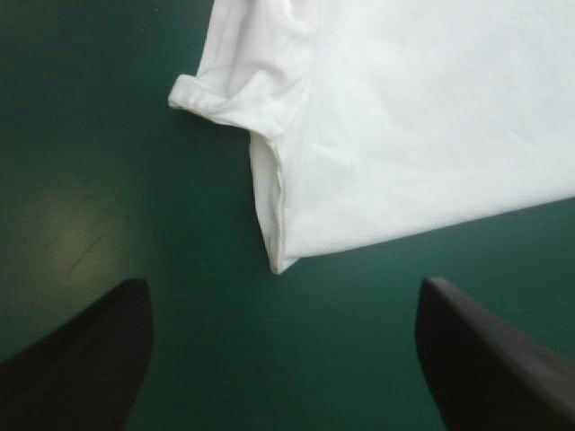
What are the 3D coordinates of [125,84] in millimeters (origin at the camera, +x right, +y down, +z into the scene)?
(-87, -60, 246)

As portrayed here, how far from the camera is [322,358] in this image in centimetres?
26.3

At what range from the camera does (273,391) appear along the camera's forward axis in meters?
0.263

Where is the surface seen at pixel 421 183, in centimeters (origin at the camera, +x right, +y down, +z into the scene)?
(8.0, -0.6, 25.8)

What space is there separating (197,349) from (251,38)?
180 mm

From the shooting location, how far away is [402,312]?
0.865 feet

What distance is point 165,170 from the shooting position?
251mm

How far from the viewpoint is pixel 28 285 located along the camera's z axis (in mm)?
251

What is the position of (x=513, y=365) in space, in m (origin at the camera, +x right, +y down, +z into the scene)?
(0.039, 0.030, 0.077)

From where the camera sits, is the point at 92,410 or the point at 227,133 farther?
the point at 227,133

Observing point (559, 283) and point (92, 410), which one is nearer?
point (92, 410)

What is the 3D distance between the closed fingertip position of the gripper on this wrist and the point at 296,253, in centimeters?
13.5

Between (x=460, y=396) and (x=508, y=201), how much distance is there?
0.640ft

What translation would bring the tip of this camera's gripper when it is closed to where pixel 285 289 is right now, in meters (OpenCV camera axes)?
(-0.001, 0.025, 0.139)

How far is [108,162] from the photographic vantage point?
249 millimetres

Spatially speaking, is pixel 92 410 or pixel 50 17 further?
pixel 50 17

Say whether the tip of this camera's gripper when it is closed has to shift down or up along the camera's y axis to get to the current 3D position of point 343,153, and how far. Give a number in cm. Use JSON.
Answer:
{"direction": "up", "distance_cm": 5.5}

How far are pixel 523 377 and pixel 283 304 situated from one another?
0.194m

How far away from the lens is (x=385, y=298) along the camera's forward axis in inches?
10.35

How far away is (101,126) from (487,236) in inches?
9.04

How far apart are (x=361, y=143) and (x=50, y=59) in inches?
6.96

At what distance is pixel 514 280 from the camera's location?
0.871ft

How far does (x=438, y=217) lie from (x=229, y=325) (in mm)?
137

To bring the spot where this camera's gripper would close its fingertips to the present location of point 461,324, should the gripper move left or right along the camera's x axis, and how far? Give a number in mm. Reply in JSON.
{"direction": "right", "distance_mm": 36}

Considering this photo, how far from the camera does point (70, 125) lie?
24.6 cm
